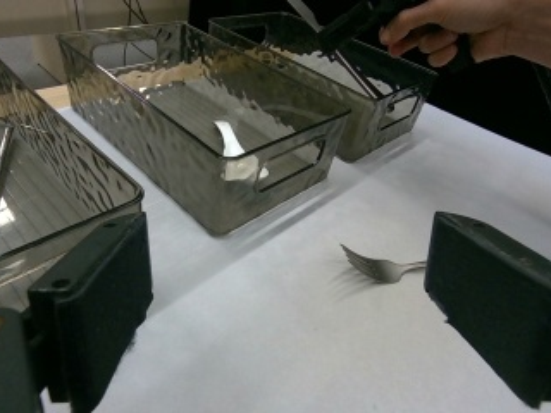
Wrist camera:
3D dist the point at (160, 98) to the point at (486, 172): 402 millimeters
the point at (353, 265) depth from viewpoint: 299 millimeters
which nearer the point at (160, 98) or the point at (205, 386): the point at (205, 386)
lens-to-point at (465, 155) distance: 476 millimeters
